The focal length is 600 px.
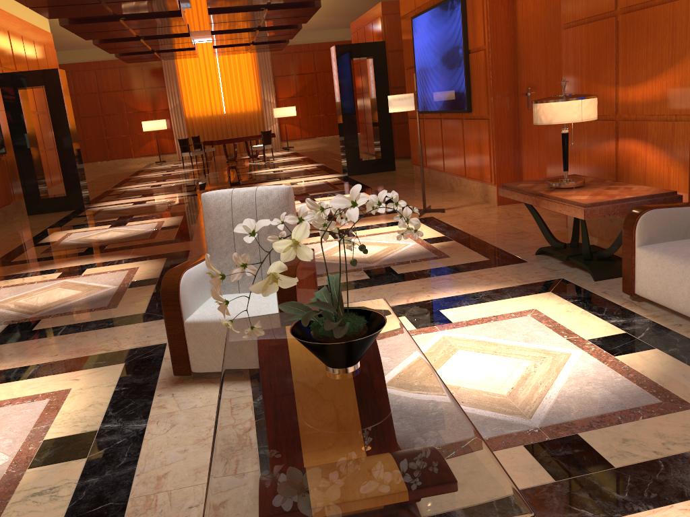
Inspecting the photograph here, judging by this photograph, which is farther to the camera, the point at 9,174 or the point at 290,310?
the point at 9,174

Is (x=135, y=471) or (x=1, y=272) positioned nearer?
(x=135, y=471)

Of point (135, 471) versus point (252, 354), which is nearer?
point (252, 354)

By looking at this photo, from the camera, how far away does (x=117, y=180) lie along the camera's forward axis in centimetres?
1603

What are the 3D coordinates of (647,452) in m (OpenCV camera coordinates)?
(1.14, 0.82, 2.24)

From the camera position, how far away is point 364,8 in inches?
716

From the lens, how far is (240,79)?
2198cm

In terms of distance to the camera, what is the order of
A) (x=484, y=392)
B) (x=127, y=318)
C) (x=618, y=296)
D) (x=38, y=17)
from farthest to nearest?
1. (x=38, y=17)
2. (x=127, y=318)
3. (x=618, y=296)
4. (x=484, y=392)

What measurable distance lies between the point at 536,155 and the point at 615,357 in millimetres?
4172

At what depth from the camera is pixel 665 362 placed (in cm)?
292

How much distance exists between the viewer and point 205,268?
3.46 meters

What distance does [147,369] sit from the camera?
3.46 m

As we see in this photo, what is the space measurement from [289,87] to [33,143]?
42.2 ft

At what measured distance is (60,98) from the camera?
1048 cm

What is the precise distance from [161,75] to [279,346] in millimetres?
21156

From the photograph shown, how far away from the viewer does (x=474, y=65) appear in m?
7.27

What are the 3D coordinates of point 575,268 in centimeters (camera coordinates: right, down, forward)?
(175, 26, 454)

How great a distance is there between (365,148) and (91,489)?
1461 centimetres

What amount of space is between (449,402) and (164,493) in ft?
4.05

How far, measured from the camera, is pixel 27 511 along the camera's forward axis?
2266mm

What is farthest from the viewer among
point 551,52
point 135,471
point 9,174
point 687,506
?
point 9,174

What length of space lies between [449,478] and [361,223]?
5.69 meters

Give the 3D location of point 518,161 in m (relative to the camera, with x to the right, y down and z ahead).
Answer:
(2.10, -0.88, 7.21)
